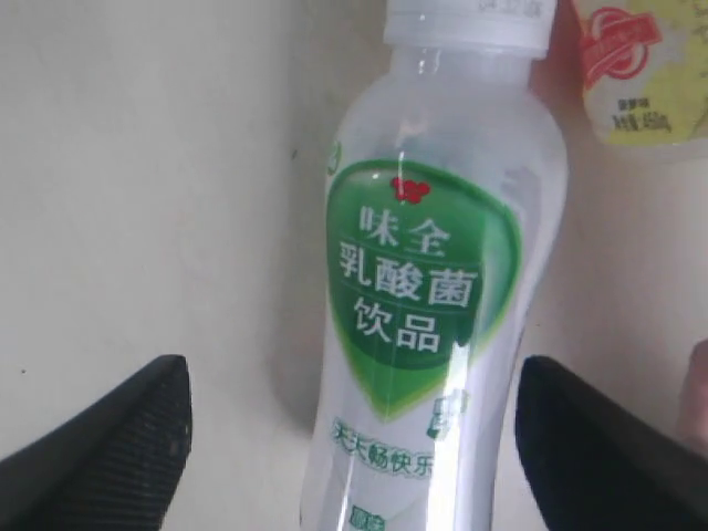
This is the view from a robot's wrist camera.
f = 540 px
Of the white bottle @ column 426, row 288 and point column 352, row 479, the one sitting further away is point column 352, row 479.
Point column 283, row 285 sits 0.19 m from the camera.
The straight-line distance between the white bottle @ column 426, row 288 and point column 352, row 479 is 0.06 m.
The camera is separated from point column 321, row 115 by 0.17 m.
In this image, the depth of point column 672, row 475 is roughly 0.07 m.
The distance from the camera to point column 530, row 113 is 0.13 m.
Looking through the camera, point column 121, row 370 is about 0.19 m away.
